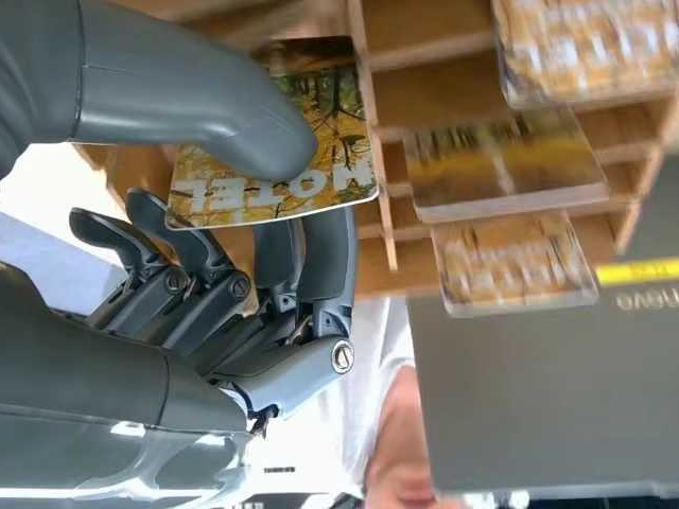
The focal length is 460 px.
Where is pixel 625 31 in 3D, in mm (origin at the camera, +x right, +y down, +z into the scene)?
(72, -57, 121)

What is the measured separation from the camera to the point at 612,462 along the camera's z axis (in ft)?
0.932

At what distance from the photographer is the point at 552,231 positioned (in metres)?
0.168

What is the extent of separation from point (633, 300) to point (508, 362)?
0.319 ft

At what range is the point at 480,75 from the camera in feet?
0.487

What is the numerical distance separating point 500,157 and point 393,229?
0.056 m

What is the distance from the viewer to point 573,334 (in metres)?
0.323

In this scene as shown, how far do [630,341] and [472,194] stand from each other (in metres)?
0.258

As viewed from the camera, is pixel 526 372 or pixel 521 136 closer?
pixel 521 136

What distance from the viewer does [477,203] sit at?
125mm

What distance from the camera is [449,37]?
125 mm

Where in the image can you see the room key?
[342,136]

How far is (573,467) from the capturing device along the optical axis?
0.286 meters

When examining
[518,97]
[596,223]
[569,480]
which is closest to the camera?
[518,97]

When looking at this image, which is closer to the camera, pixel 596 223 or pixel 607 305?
pixel 596 223

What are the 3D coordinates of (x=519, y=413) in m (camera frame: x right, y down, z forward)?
(0.117, 0.104, 0.304)

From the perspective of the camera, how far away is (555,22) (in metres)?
0.122

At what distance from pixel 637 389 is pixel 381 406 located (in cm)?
29.9
